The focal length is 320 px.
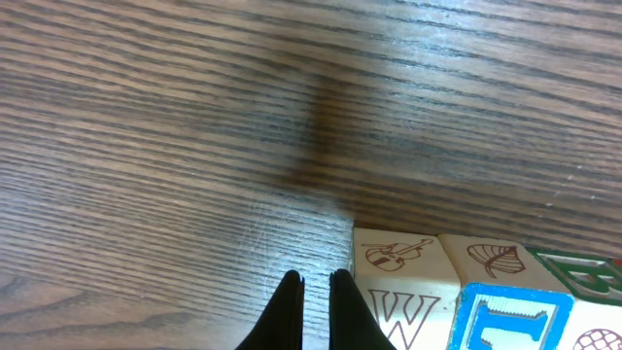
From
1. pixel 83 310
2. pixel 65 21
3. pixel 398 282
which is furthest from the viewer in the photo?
pixel 83 310

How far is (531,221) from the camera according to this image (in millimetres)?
111

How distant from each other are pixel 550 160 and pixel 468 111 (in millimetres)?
33

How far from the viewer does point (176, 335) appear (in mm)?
143

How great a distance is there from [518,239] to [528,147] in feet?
0.112

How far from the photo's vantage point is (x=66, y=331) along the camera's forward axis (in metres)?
0.149

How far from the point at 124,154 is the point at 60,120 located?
1.08 inches

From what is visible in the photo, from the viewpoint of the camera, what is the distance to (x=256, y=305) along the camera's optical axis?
0.438 ft

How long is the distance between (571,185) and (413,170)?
0.053 m

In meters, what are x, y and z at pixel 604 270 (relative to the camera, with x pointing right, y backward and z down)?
(0.096, -0.103, 0.031)

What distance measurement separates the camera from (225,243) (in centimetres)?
12.7

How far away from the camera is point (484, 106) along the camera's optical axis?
10.2 cm

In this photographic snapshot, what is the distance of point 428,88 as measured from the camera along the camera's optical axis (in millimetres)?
102

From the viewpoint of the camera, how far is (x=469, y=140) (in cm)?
10.5

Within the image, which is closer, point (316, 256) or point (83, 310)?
point (316, 256)

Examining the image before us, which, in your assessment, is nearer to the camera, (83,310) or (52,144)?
(52,144)

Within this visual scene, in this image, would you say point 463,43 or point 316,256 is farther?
point 316,256

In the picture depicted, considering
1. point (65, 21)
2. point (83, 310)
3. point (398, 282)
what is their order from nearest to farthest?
1. point (398, 282)
2. point (65, 21)
3. point (83, 310)

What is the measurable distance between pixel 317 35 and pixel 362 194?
0.185ft

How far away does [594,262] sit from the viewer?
10.9cm

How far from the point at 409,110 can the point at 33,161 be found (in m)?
0.146

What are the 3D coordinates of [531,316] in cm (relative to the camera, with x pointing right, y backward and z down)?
(6.1, -8.7, 3.9)

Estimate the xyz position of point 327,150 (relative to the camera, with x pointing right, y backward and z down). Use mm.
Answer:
(5, -112, -9)
